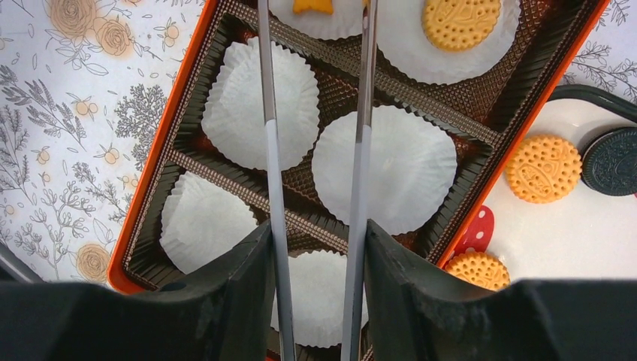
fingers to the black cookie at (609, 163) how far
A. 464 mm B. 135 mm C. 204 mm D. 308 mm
C. 204 mm
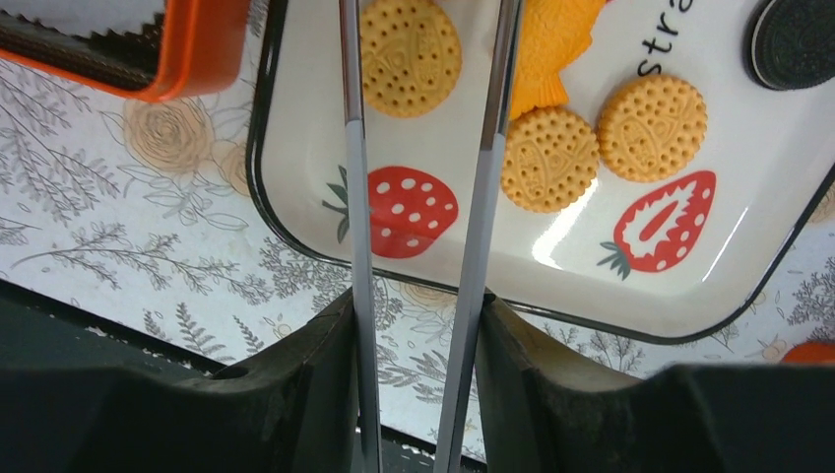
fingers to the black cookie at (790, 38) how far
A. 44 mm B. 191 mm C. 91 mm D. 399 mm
B. 191 mm
